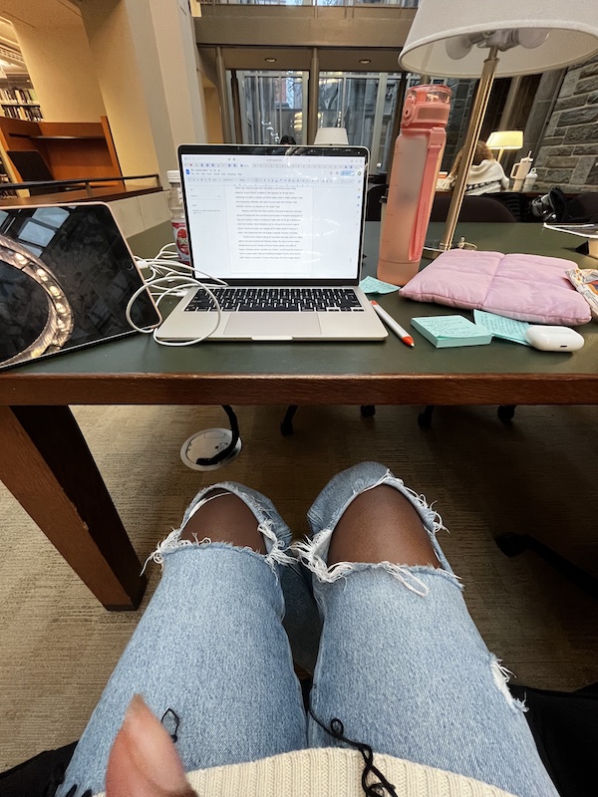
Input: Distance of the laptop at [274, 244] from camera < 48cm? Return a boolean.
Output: False
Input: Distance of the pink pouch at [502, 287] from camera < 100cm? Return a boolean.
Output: True
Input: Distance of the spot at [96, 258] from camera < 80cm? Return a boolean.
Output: True
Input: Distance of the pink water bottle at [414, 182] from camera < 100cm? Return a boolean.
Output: True
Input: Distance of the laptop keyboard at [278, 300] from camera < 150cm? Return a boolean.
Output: True
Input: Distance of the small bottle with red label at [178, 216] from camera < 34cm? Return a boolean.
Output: False
